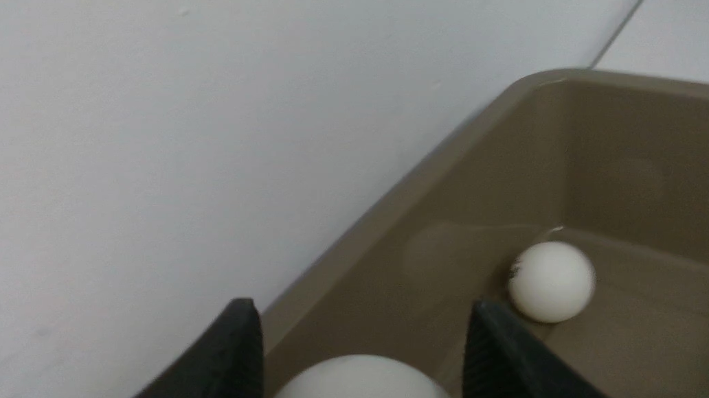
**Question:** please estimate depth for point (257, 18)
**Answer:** Point (257, 18) sits about 0.200 m away.

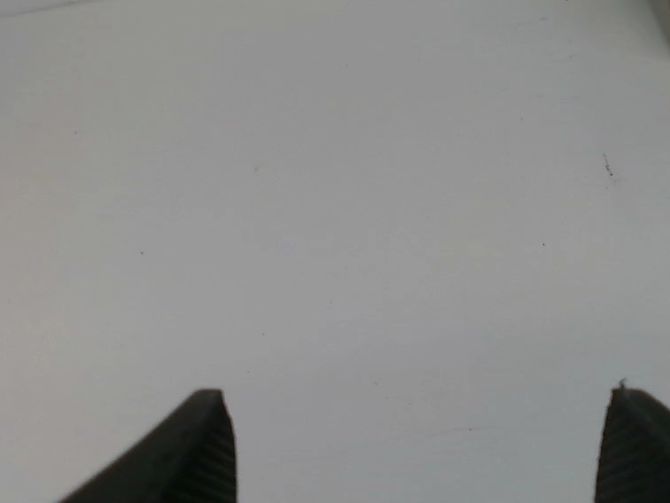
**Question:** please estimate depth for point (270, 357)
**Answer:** Point (270, 357) sits about 0.325 m away.

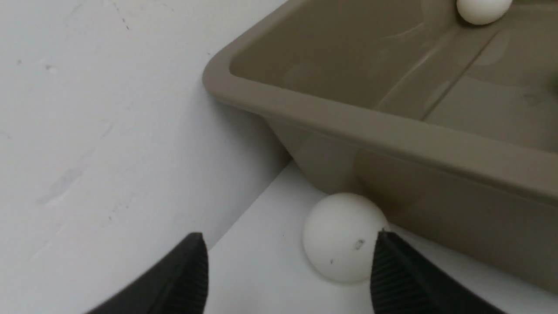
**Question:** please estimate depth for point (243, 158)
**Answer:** Point (243, 158) sits about 0.243 m away.

